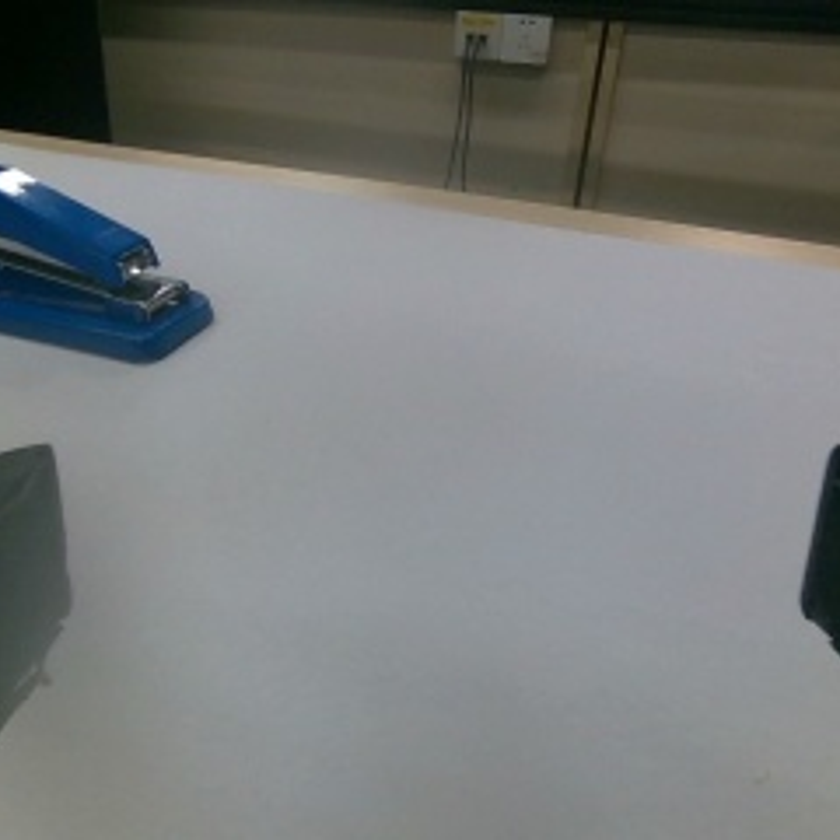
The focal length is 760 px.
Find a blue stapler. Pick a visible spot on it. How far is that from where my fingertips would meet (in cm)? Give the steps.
Where the fingertips would meet: pixel (422, 463), depth ≈ 11.2 cm
Blue stapler: pixel (40, 271), depth ≈ 30.8 cm
Forward = object depth - fingertip depth = 30.8 - 11.2 = 19.6 cm
Right of the fingertips ≈ -14.0 cm
Down from the fingertips ≈ -6.6 cm
Total distance = √(forward² + right² + down²) = √(19.6² + (-14.0)² + (-6.6)²) = 25.0 cm
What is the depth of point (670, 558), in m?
0.207
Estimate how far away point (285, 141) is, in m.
1.590
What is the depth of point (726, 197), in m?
1.400
